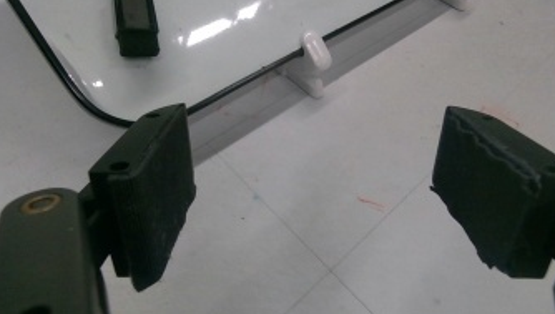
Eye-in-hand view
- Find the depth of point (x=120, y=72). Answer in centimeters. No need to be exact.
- 15cm
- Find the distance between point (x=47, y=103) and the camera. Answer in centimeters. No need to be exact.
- 20cm
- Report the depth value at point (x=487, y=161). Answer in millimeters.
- 85mm
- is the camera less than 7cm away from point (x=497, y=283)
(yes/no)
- No
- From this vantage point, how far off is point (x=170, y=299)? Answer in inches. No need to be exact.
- 6in
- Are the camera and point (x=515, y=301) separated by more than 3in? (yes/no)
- Yes
